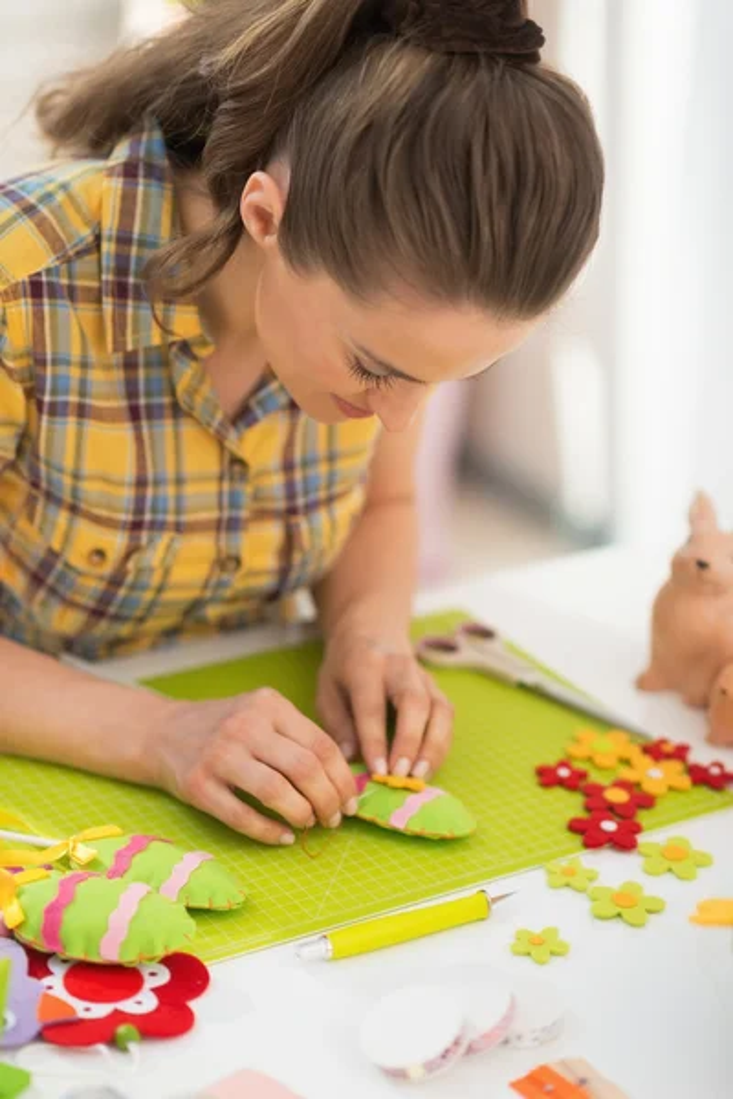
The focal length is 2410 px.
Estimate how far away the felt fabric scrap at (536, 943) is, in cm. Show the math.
Edge pixels: (510, 949), (569, 945)
Physical size ≈ 3.2 cm
Size in the image = √((569 − 510)² + (949 − 945)²) = 59 px
Depth = focal length × physical size / size in the image = 2410 × 3.2 / 59 = 130.7 cm
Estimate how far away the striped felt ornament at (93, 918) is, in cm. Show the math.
Edge pixels: (20, 907), (194, 929)
Physical size ≈ 9.1 cm
Size in the image = √((194 − 20)² + (929 − 907)²) = 175 px
Depth = focal length × physical size / size in the image = 2410 × 9.1 / 175 = 125.3 cm
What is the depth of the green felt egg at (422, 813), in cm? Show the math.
Edge pixels: (357, 803), (474, 821)
Physical size ≈ 6.9 cm
Size in the image = √((474 − 357)² + (821 − 803)²) = 118 px
Depth = focal length × physical size / size in the image = 2410 × 6.9 / 118 = 140.9 cm
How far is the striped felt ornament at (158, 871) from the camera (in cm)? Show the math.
Edge pixels: (84, 843), (240, 905)
Physical size ≈ 9.2 cm
Size in the image = √((240 − 84)² + (905 − 843)²) = 168 px
Depth = focal length × physical size / size in the image = 2410 × 9.2 / 168 = 132.0 cm
